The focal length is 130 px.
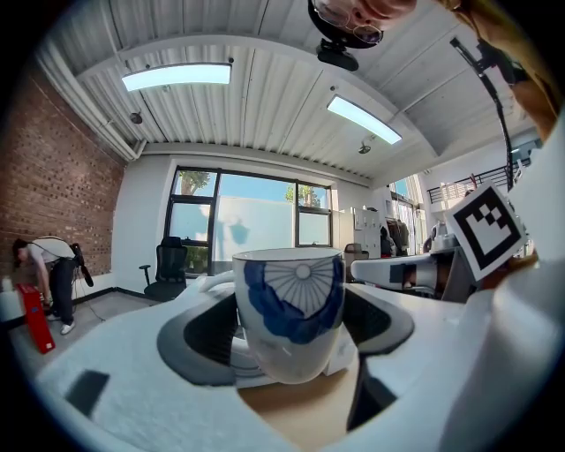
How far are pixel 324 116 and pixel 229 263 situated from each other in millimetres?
2880

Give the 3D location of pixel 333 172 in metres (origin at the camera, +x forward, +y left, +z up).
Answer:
(2.837, -1.101, 1.193)

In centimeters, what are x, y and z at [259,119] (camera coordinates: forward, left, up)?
(164.9, 36.8, 154.9)

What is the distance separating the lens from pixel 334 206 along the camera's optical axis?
118.61 inches

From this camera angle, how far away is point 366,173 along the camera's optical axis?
2967 mm

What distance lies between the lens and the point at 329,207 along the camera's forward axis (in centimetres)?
312.7

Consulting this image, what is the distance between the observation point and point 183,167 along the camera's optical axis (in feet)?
7.338

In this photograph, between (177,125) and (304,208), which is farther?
(304,208)

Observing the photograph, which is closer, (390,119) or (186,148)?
(390,119)

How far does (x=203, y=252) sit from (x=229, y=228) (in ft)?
2.191

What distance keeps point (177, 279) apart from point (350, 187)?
394.8 centimetres

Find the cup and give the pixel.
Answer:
(291, 308)

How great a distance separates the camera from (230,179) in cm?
255.0

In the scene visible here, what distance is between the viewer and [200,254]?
2191 millimetres

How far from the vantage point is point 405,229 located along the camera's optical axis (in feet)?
10.176

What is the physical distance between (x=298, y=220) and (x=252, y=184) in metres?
1.254

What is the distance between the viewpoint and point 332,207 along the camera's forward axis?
10.038 ft
